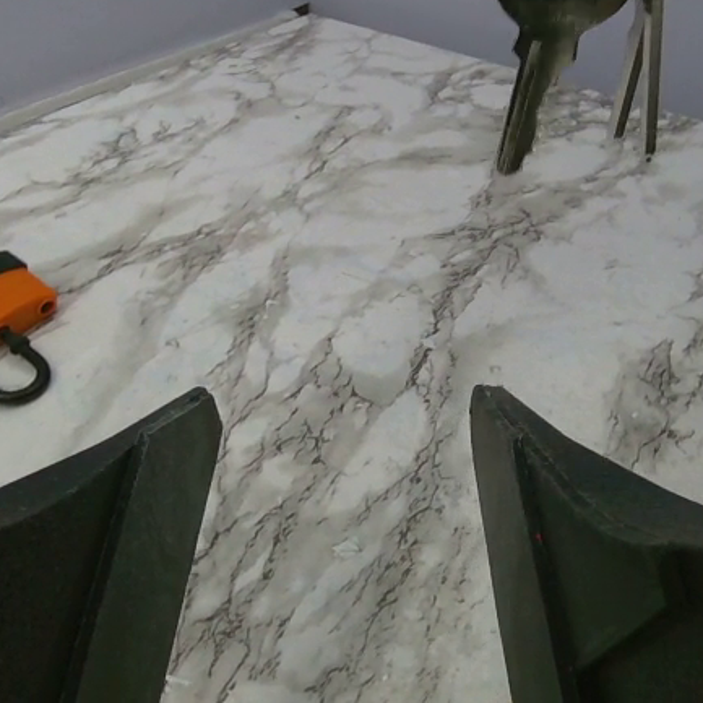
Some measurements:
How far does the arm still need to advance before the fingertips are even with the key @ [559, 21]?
About 141 millimetres
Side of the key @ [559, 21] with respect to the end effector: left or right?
Right
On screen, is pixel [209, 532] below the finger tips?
Yes
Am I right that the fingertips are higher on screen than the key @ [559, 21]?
No
